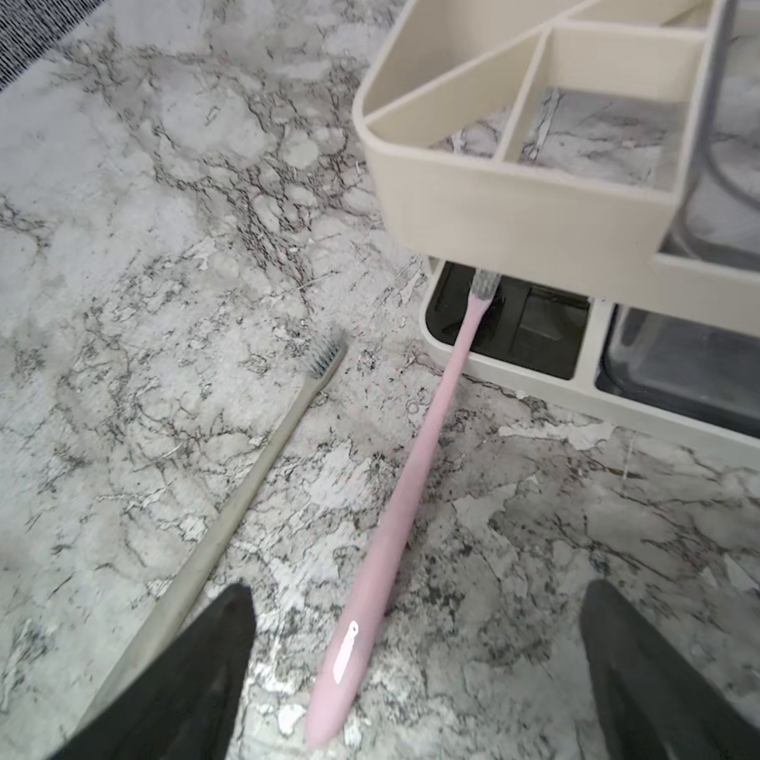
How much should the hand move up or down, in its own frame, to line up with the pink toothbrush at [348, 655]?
Move the gripper 2.7 inches down.
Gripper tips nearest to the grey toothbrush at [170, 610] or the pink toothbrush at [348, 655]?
That's the pink toothbrush.
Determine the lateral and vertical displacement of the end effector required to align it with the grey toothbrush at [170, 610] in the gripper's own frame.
You'd move 4.0 inches left and 2.8 inches down.
